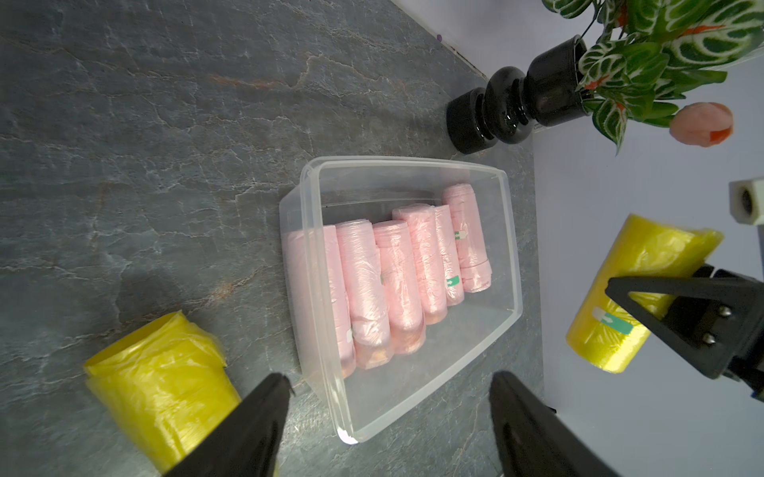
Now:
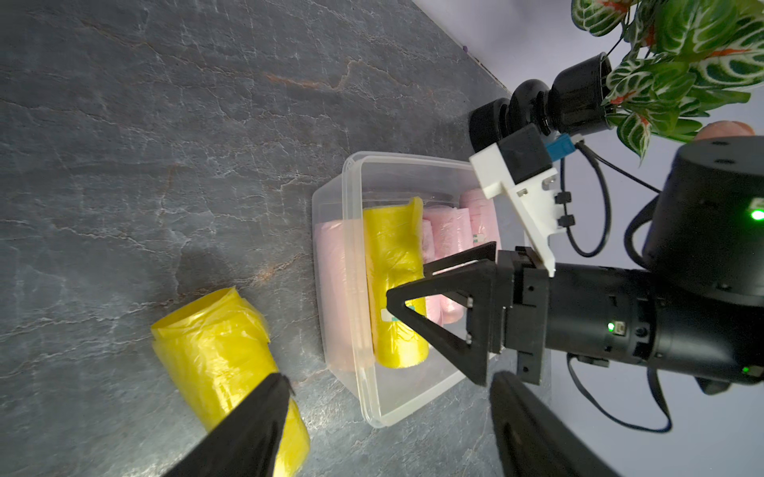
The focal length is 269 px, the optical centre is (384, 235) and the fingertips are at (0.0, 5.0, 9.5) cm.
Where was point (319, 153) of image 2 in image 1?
[278, 158]
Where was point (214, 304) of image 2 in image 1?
[153, 334]
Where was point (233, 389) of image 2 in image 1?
[180, 424]
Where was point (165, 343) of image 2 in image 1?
[98, 382]
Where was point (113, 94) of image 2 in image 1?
[25, 108]
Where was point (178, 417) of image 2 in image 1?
[128, 454]
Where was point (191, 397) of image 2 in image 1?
[134, 436]
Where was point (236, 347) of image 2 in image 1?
[182, 378]
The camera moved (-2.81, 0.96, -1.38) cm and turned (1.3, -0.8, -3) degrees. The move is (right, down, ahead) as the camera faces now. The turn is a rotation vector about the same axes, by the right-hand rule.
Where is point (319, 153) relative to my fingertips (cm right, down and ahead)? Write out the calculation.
Same point in image 1: (278, 158)
Lens distortion: small
With the camera's turn undone = (278, 158) rotated by (-1.3, 0.8, 3) degrees = (287, 160)
Disparity in x = 287 - 319 = -32 px
Pixels from centre = 287 - 384 = -97 px
Depth = (focal length · move right - pixels from centre · move ahead) / disparity = (269 · (-2.81) - (-97) · (-1.38)) / (-32) = (-755.89 - 133.86) / (-32) = -889.75 / (-32) = 27.8 cm
Right of the camera ≈ -6.7 cm
Down from the camera ≈ -7.9 cm
Offset = (right, down, depth) - fingertips = (-6.7, -7.9, 27.8) - (0.0, 5.0, 9.5) = (-6.7, -12.9, 18.3) cm
Between the fingers? no
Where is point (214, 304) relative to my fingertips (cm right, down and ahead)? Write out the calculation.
Same point in image 1: (153, 334)
Lens distortion: small
With the camera's turn undone = (153, 334) rotated by (-1.3, 0.8, 3) degrees = (153, 328)
Disparity in x = 153 - 214 = -61 px
Pixels from centre = 153 - 384 = -231 px
Depth = (focal length · move right - pixels from centre · move ahead) / disparity = (269 · (-2.81) - (-231) · (-1.38)) / (-61) = (-755.89 - 318.78) / (-61) = -1074.67 / (-61) = 17.6 cm
Right of the camera ≈ -11.1 cm
Down from the camera ≈ 4.3 cm
Offset = (right, down, depth) - fingertips = (-11.1, 4.3, 17.6) - (0.0, 5.0, 9.5) = (-11.1, -0.7, 8.1) cm
Between the fingers? no
